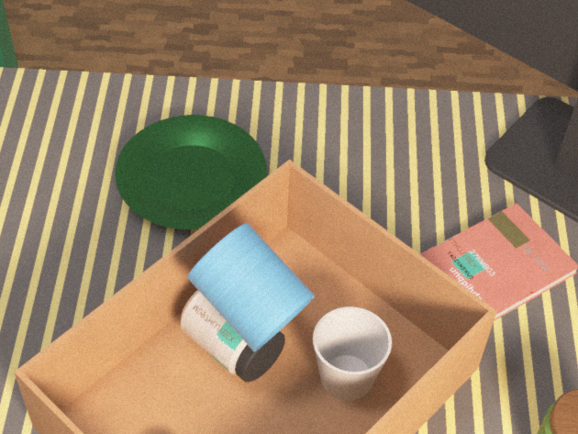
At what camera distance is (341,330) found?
1.170 m

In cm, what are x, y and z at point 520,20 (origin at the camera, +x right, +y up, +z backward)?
(28.6, 24.3, -130.1)

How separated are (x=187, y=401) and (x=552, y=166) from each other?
57.6 centimetres

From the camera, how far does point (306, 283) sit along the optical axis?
4.147 ft

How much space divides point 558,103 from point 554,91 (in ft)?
4.064

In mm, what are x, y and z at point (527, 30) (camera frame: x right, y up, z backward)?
(295, 231, -1305)

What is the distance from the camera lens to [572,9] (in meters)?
1.239

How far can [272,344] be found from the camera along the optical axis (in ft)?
3.760

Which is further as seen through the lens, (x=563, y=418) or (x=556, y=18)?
(x=556, y=18)

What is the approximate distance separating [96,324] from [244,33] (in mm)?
1755

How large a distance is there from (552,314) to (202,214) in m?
0.442

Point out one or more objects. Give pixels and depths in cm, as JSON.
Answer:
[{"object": "book", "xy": [504, 260], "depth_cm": 128.1}]

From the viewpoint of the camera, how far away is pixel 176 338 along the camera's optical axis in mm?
1211

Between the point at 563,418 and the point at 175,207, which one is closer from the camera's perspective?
the point at 563,418

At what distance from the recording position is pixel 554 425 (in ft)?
3.448

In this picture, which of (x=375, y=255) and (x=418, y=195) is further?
(x=418, y=195)

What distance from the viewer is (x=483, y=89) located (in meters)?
2.645

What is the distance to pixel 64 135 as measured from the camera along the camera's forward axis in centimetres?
140.5
